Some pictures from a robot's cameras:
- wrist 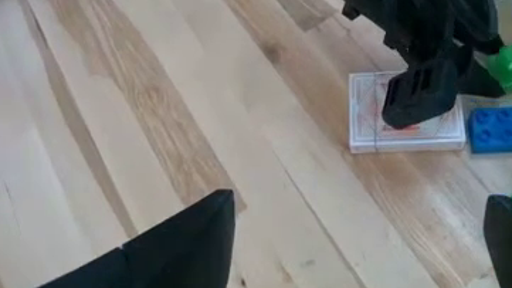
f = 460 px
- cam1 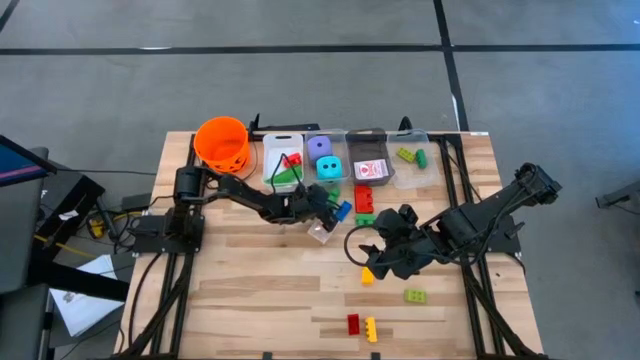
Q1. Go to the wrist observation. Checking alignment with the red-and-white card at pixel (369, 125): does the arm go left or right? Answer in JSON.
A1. {"estimate": "right"}

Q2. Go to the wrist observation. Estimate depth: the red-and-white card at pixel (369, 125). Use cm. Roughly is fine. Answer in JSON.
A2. {"estimate_cm": 38}

